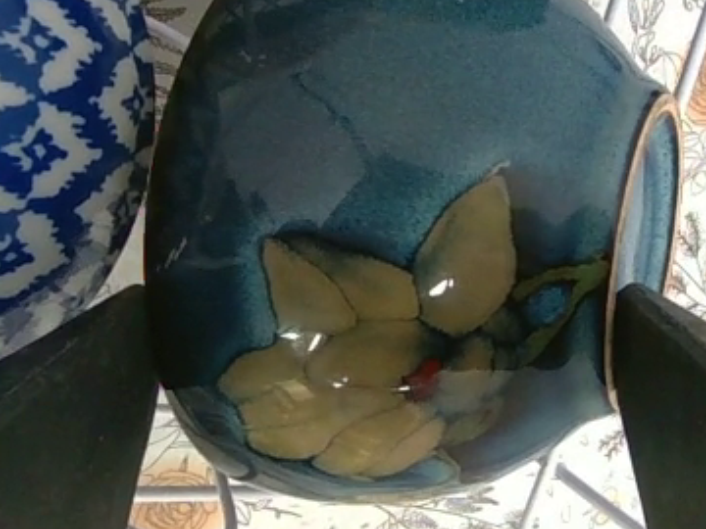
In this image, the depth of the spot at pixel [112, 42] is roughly 0.133 metres.
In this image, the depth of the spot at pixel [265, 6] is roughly 0.136 metres.
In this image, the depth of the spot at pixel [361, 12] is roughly 0.132 metres.
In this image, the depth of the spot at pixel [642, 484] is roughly 0.126 metres.
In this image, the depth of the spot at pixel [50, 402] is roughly 0.099 metres.
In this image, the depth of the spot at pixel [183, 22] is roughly 0.218 metres.
